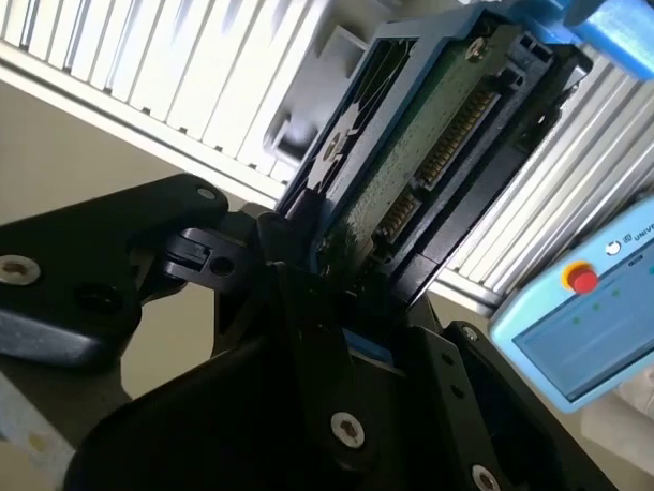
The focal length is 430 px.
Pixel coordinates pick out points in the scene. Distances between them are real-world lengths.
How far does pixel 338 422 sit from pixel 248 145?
42.6cm

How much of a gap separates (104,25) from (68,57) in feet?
0.17

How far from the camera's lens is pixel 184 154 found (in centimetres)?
46.5

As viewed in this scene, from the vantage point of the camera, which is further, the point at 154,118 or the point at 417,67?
the point at 154,118

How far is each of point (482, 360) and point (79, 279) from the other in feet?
0.31

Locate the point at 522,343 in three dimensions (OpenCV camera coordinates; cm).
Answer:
(24.3, 12.2, 52.9)

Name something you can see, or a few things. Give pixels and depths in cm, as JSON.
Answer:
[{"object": "disk", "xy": [429, 131], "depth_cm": 10.8}, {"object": "pale blue control tablet", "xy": [590, 324], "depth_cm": 52.8}]

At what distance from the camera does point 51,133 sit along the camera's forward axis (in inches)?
47.61

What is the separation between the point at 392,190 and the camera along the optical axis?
11.2 cm

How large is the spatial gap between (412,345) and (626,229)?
19.08 inches

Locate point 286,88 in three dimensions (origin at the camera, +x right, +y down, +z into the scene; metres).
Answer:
(-0.041, -0.162, 0.435)

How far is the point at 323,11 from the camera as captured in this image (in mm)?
402

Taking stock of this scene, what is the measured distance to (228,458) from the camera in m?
0.06

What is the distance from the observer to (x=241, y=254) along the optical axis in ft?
0.36

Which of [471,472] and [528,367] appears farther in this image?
[528,367]

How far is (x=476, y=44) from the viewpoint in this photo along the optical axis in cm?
10.4

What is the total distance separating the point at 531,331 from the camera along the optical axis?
522mm

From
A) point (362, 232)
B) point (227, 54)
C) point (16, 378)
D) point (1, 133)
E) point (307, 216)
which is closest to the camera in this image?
point (16, 378)
